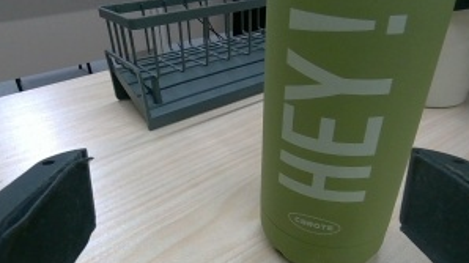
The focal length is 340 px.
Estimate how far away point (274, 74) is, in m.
0.141
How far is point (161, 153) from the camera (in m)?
0.292
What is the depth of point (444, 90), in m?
0.330
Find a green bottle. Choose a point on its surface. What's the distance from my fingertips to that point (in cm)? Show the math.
Where the fingertips would meet: at (249, 159), depth ≈ 11.4 cm
Green bottle: at (361, 0), depth ≈ 10.8 cm
Forward = object depth − fingertip depth = 10.8 − 11.4 = -0.6 cm
Right of the fingertips ≈ 3.5 cm
Down from the fingertips ≈ -5.1 cm
Distance = √(forward² + right² + down²) = √((-0.6)² + 3.5² + (-5.1)²) = 6.2 cm
